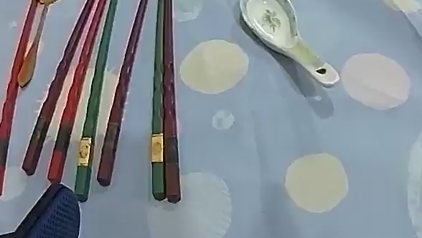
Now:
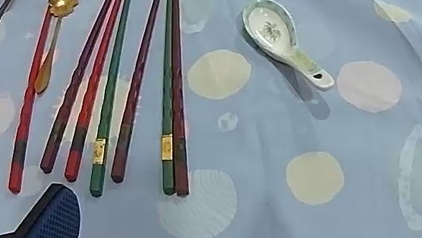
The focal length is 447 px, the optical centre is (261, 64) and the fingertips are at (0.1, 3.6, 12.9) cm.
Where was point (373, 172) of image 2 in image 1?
[380, 176]
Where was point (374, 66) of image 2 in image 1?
[380, 59]
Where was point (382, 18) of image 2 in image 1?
[389, 7]
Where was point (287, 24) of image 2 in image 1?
[288, 13]
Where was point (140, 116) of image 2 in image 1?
[129, 113]
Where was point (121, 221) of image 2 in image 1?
[110, 228]
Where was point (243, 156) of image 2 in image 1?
[239, 158]
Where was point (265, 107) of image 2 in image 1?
[264, 103]
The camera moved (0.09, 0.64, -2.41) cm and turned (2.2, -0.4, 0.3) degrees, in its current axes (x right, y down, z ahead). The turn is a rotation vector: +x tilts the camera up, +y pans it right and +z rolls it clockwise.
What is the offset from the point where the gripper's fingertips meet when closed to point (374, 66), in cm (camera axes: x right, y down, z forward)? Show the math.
Same point in image 1: (380, 59)
Lens distortion: small
With the camera's turn undone = (380, 59) rotated by (-2.2, 0.4, -0.3) degrees = (383, 76)
Shift in y = 76 - 66 = 10 px
Pixels from centre = 76 - 64 = 12 px
Depth = (focal length × move down - pixels from centre × move ahead) / shift = (447 × 0.64 - 12 × (-2.41)) / 10 = (286.08 - (-28.92)) / 10 = 315 / 10 = 31.5 cm
Right of the camera = (x - centre x) × depth / focal length = (374 - 261) × 31.5 / 447 = 8.0 cm
Down from the camera = (y - centre y) × depth / focal length = (66 - 64) × 31.5 / 447 = 0.1 cm
From the fingertips = (right, down, depth) - fingertips = (8.0, 0.1, 31.5) - (0.1, 3.6, 12.9) = (7.9, -3.5, 18.6) cm
Between the fingers? no
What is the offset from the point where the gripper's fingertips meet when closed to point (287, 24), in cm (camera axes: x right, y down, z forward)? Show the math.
Same point in image 1: (288, 13)
Lens distortion: small
With the camera's turn undone = (288, 13) rotated by (-2.2, 0.4, -0.3) degrees = (291, 30)
Shift in y = 30 - 24 = 6 px, too small to triangulate
Estimated depth ≈ 35.4 cm
Right of the camera = (x - centre x) × depth / focal length = (287 - 261) × 35.4 / 447 = 2.1 cm
Down from the camera = (y - centre y) × depth / focal length = (24 - 64) × 35.4 / 447 = -3.2 cm
From the fingertips = (right, down, depth) - fingertips = (2.1, -3.2, 35.4) - (0.1, 3.6, 12.9) = (2.0, -6.8, 22.5) cm
Between the fingers? no
